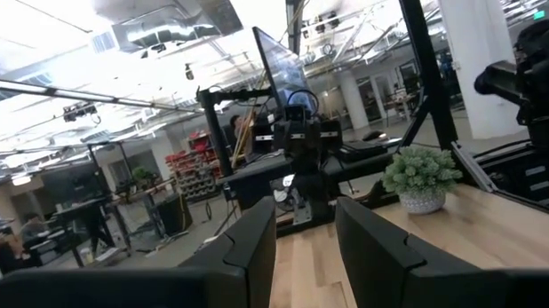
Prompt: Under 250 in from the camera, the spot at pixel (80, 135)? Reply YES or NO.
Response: YES.

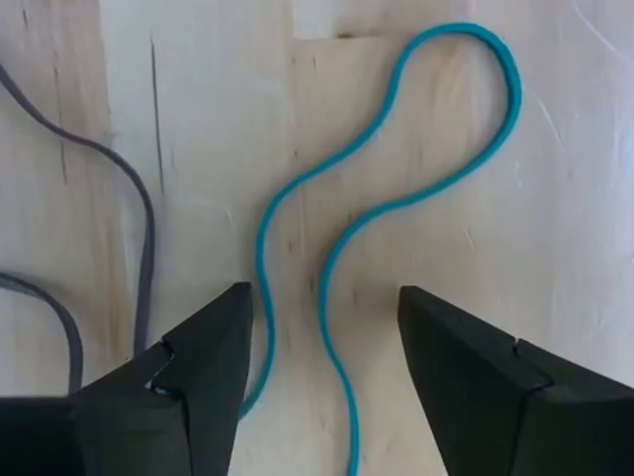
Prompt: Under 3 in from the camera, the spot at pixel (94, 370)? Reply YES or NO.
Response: NO.

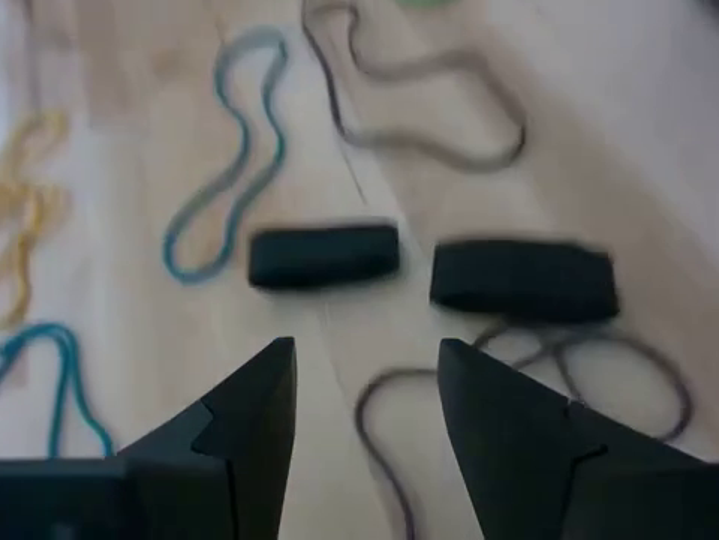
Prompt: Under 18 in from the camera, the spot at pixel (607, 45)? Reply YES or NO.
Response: YES.

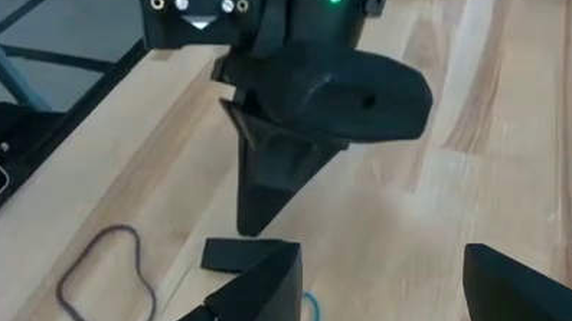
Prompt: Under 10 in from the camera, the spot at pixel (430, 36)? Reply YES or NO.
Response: NO.

